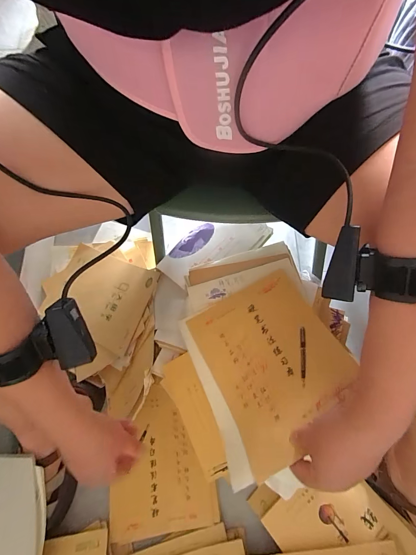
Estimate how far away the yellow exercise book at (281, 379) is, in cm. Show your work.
Edges: (207, 307), (291, 465)
Physical size ≈ 26.9 cm
Size in the image = √((291 − 207)² + (465 − 307)²) = 179 px
Focal length ≈ 290 px
Depth = focal length × physical size / size in the image = 290 × 26.9 / 179 = 43.6 cm
